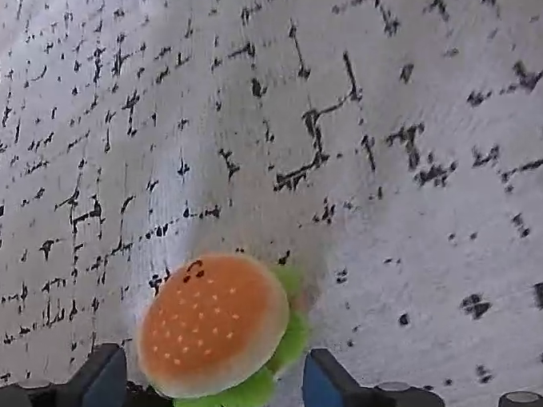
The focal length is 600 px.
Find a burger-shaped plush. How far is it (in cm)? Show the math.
Location: (220, 329)
Edge pixels: (173, 402), (268, 267)
Size in pixels = sqrt((268 - 173)^2 + (402 - 267)^2) = 165 px
Physical size ≈ 4.9 cm
Distance from the camera = focal length * physical size / size in pixels = 600 * 4.9 / 165 = 17.8 cm
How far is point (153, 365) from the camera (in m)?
0.18
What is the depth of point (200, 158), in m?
0.24
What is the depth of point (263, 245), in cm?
20.9
